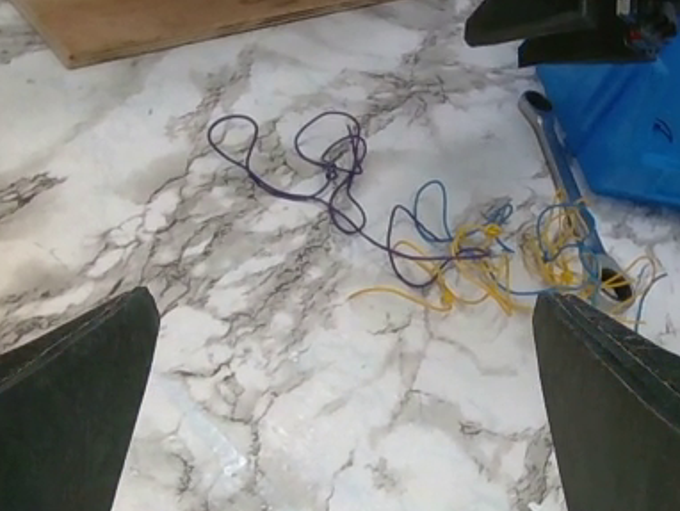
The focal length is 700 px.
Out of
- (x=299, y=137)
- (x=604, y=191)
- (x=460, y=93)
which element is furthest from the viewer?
(x=460, y=93)

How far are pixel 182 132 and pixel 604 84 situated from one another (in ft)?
1.090

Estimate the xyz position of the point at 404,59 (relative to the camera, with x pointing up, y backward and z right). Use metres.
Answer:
(0.167, -0.586, 0.056)

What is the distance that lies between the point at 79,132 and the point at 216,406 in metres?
0.189

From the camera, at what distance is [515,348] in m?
0.424

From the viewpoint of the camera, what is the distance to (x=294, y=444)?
1.114ft

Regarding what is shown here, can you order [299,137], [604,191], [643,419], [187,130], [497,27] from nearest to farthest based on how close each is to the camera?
[643,419] → [497,27] → [187,130] → [299,137] → [604,191]

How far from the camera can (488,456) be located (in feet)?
1.216

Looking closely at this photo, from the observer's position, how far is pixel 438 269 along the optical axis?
44.3cm

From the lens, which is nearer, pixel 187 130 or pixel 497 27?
pixel 497 27

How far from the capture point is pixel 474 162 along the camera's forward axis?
0.529 m

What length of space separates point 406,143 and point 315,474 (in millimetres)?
267

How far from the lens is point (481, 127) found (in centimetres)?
56.2

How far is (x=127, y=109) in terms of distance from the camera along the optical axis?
0.441 meters

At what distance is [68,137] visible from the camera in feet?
1.346

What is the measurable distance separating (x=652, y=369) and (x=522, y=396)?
1.036 ft

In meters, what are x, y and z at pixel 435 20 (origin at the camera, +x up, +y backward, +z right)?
(0.224, -0.650, 0.091)

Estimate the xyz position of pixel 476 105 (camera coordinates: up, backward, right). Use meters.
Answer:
(0.126, -0.579, 0.115)

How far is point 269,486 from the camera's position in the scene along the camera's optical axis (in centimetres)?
32.3

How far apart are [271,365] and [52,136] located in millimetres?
187

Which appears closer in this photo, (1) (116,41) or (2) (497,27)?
(2) (497,27)

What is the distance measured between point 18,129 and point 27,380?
0.347 metres

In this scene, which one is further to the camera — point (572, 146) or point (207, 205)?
point (572, 146)
